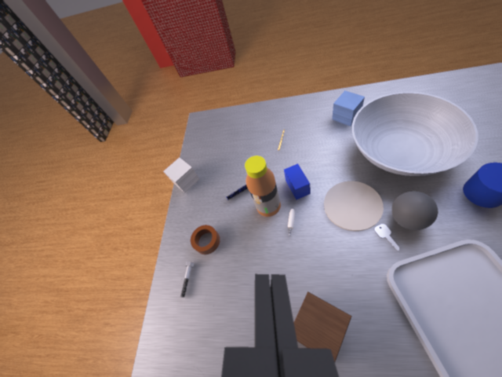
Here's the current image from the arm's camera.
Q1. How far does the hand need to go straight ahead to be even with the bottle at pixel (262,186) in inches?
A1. 9.0 in more.

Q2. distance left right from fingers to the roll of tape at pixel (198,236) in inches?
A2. 4.1 in left to line up with the roll of tape at pixel (198,236).

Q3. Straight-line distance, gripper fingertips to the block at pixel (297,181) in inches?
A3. 11.9 in, roughly.

